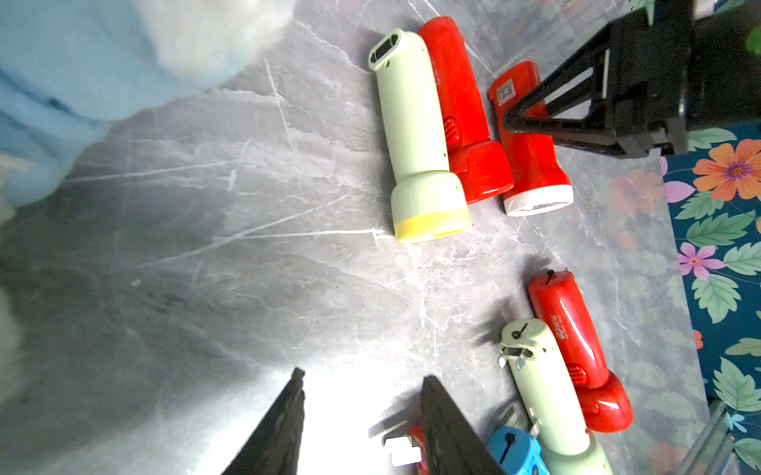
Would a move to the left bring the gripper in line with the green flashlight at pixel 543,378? No
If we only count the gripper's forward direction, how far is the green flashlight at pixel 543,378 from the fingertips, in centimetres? ~6.5 cm
